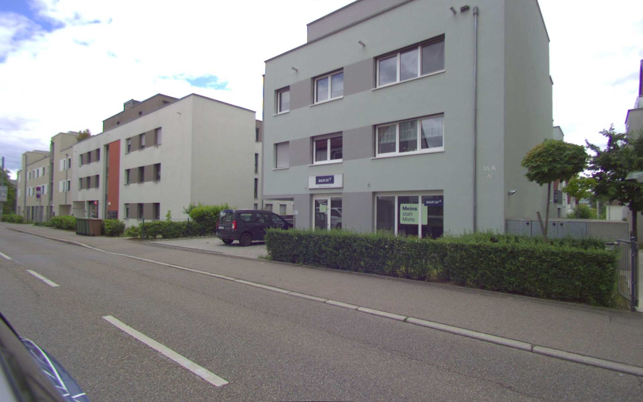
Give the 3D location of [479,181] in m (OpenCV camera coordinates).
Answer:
(5.28, -0.57, 10.81)

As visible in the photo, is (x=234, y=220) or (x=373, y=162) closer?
(x=373, y=162)

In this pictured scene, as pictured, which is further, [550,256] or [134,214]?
[134,214]

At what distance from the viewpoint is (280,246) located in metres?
10.0

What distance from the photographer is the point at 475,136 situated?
1080 cm

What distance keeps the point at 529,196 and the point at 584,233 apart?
4668 millimetres

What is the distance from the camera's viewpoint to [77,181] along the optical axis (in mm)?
40556

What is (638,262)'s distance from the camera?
5236 mm

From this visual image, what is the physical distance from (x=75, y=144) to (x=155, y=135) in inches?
1188

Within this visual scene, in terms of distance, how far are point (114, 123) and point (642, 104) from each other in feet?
150

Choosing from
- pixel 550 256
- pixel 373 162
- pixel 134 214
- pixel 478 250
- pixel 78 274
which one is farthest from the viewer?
pixel 134 214

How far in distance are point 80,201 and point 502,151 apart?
1753 inches

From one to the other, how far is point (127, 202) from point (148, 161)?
5.25 m

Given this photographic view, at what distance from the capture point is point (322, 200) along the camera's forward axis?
17373 millimetres

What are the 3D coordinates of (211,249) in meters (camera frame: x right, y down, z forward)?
(-4.28, 1.96, 13.56)

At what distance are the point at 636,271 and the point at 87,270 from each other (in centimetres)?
1184

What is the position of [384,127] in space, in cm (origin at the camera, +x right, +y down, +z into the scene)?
(275, -287, 1358)

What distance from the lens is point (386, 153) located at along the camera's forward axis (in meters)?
13.3

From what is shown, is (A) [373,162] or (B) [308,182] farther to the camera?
(B) [308,182]

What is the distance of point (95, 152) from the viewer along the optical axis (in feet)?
120

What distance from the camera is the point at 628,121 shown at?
23.6 metres

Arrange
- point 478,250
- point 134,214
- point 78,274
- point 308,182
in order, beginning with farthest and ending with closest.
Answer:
point 134,214 > point 308,182 > point 78,274 > point 478,250

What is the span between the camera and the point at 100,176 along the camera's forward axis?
1386 inches
